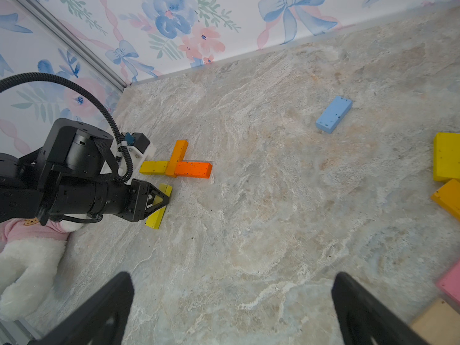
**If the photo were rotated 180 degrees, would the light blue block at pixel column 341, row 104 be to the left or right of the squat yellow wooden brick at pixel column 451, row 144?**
Right.

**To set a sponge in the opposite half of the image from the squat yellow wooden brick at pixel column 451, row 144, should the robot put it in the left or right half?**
Left.

